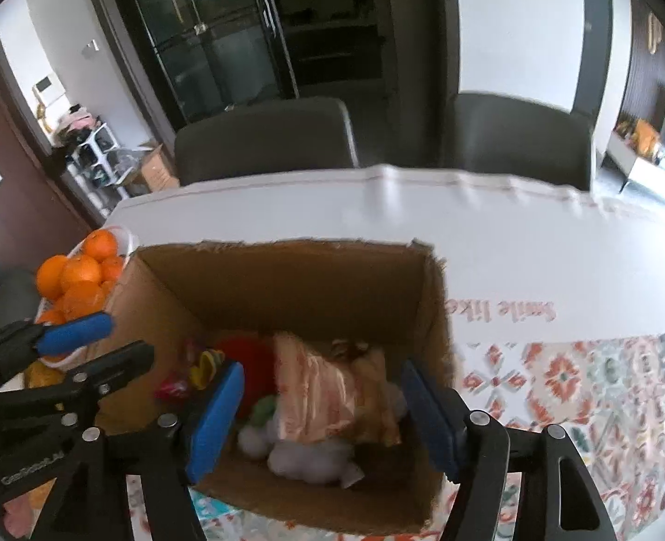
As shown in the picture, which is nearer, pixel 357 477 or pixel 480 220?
pixel 357 477

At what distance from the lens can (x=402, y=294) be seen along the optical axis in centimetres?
19.2

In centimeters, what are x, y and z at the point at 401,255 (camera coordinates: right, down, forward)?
(4.0, -0.9, 16.2)

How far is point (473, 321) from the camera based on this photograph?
28.1 centimetres

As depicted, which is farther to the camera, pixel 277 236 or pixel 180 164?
pixel 180 164

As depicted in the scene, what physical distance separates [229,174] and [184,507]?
1.836ft

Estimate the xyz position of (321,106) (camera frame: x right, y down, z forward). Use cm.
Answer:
(-1.6, -27.5, 42.1)

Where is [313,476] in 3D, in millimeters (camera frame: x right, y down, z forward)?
(-12, 139, 158)

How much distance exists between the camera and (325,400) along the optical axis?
16.6 cm

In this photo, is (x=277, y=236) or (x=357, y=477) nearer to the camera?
(x=357, y=477)

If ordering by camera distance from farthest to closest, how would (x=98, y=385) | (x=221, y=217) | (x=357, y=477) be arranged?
(x=221, y=217), (x=357, y=477), (x=98, y=385)

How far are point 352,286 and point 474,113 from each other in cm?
44.5

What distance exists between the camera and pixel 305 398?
0.534ft

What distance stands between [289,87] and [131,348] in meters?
1.38

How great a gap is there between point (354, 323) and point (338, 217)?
0.20 m

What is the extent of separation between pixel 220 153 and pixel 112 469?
0.55m

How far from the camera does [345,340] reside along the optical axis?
0.27 m

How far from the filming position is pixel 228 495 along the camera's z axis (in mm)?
107

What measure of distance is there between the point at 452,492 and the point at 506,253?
0.29 metres

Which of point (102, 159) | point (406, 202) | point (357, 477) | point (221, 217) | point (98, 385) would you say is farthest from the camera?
point (102, 159)

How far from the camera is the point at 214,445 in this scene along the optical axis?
2.93 inches

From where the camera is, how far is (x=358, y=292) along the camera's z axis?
0.651ft

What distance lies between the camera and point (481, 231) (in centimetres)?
35.1
